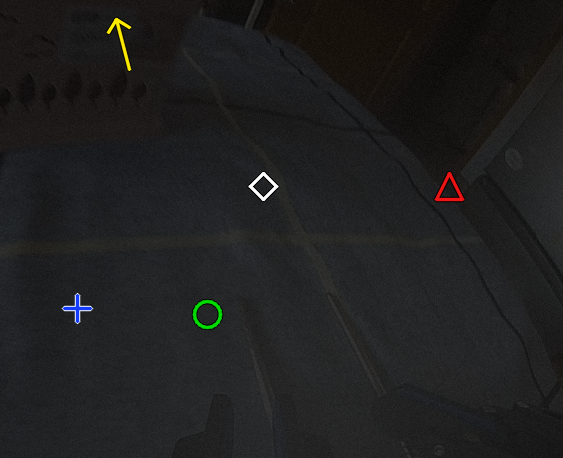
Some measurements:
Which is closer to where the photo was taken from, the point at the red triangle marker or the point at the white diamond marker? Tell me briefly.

The nearer one is the point at the white diamond marker.

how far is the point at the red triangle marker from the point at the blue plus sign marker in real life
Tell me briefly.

About 288.9 cm.

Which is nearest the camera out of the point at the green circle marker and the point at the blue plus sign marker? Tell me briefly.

The nearer one is the point at the blue plus sign marker.

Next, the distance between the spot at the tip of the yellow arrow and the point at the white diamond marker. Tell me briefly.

Just about 13.6 cm.

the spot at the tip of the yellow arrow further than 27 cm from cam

nope

